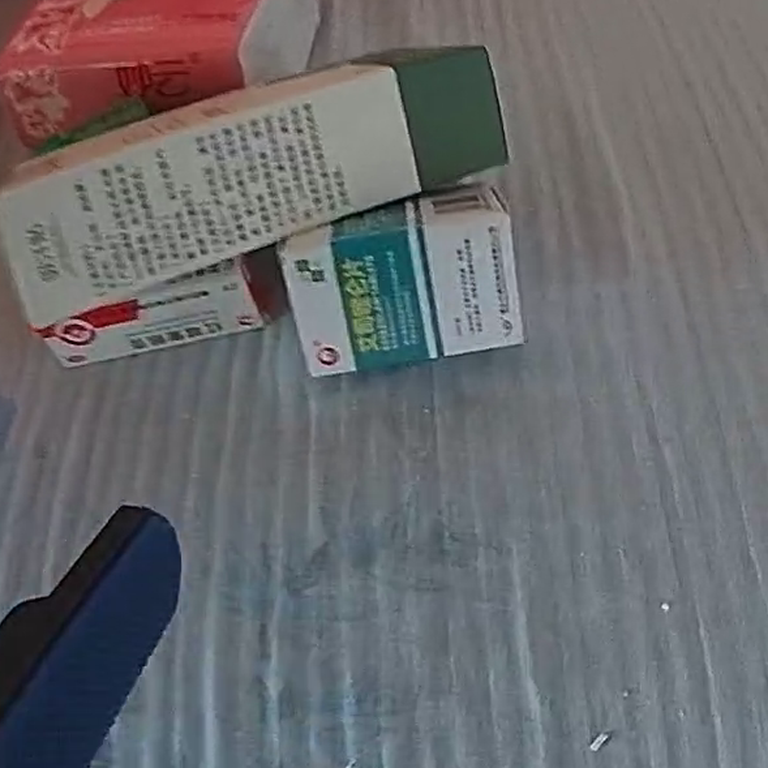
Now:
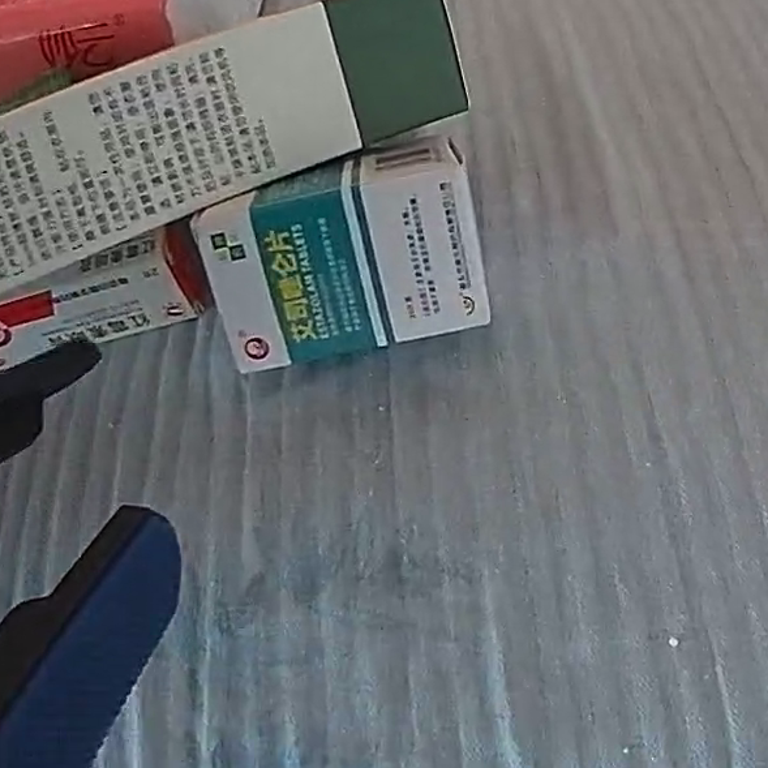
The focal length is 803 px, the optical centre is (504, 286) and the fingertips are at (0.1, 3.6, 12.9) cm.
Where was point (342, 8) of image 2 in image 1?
[410, 72]
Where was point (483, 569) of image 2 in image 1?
[511, 544]
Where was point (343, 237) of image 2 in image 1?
[407, 268]
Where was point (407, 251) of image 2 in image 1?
[459, 281]
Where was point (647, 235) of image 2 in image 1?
[654, 273]
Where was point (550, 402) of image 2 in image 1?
[569, 410]
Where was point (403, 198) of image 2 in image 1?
[458, 238]
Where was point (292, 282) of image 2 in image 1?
[362, 302]
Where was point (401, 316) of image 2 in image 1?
[450, 334]
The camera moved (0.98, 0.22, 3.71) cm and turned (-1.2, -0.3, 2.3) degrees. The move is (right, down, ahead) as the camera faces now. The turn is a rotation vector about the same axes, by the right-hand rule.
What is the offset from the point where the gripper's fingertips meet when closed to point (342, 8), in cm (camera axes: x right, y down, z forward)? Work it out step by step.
Same point in image 1: (410, 72)
Lens distortion: too large to triangulate
Depth: about 16.8 cm
Right of the camera: about -3.6 cm
Down from the camera: about -6.2 cm
Offset = (right, down, depth) - fingertips = (-3.6, -6.2, 16.8) - (0.1, 3.6, 12.9) = (-3.7, -9.8, 3.9) cm
Between the fingers? no
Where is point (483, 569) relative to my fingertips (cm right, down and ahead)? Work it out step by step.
Same point in image 1: (511, 544)
Lens distortion: small
Corrected for the turn = (511, 544) rotated by (1.2, 0.3, -2.3) degrees = (525, 525)
Parallax in y = 525 - 569 = -44 px
Pixels from centre = 525 - 286 = 239 px
Depth = (focal length * move down - pixels from centre * move ahead) / parallax = (803 * 0.22 - 239 * 3.71) / (-44) = (176.66 - 886.69) / (-44) = -710.03 / (-44) = 16.1 cm
Right of the camera: about -0.5 cm
Down from the camera: about 5.9 cm
Offset = (right, down, depth) - fingertips = (-0.5, 5.9, 16.1) - (0.1, 3.6, 12.9) = (-0.6, 2.3, 3.2) cm
Between the fingers? no
